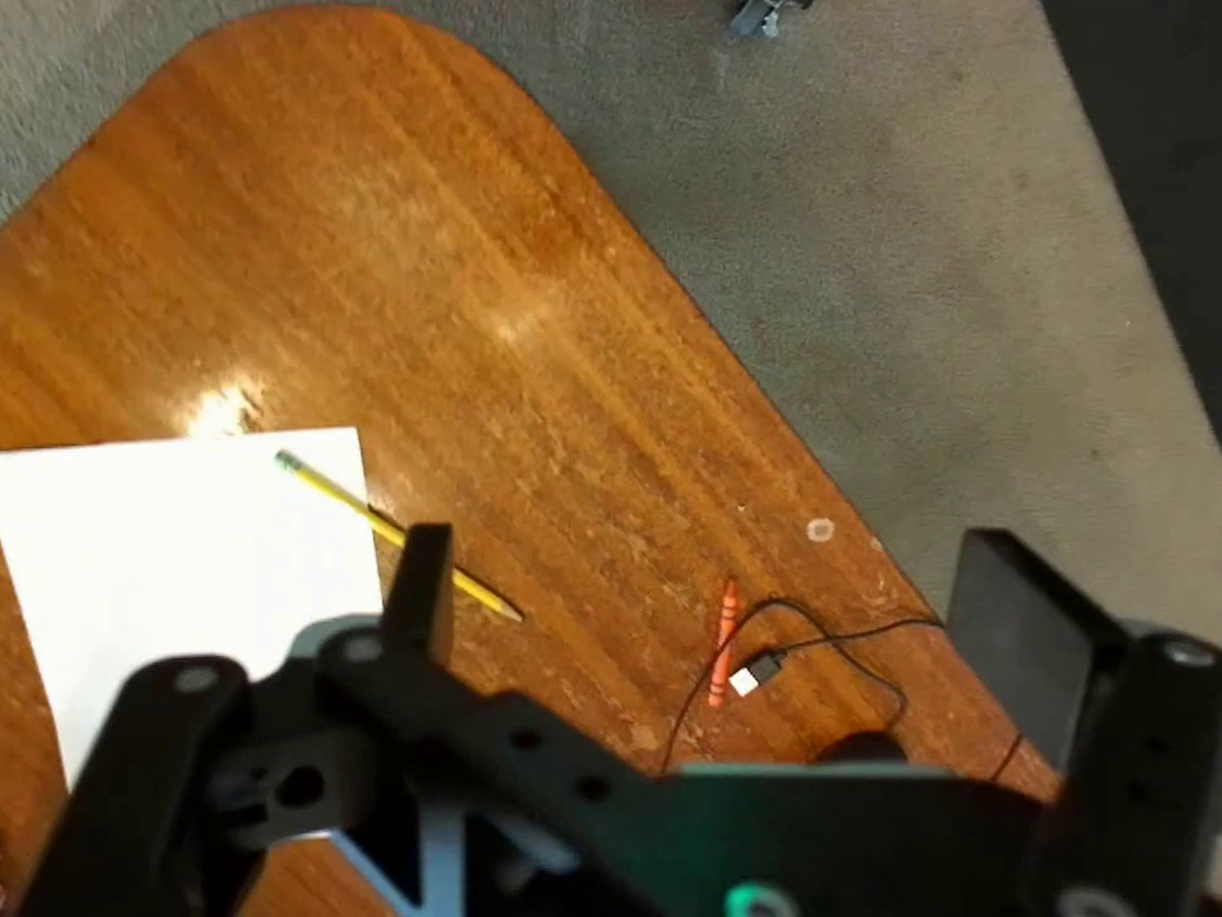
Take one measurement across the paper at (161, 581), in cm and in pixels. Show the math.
Real size ≈ 22.6 cm
Edge pixels: (23, 620), (375, 522)
Size in pixels = √((375 - 23)² + (620 - 522)²) = 365 px
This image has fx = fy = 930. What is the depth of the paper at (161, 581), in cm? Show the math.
Distance from the camera = focal length · real size / size in pixels = 930 · 22.6 / 365 = 57.6 cm
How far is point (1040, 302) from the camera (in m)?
1.240
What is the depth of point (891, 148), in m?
1.182
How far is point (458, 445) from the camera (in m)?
0.524
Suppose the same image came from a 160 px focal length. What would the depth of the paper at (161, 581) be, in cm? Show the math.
Distance from the camera = focal length · real size / size in pixels = 160 · 22.6 / 365 = 9.9 cm
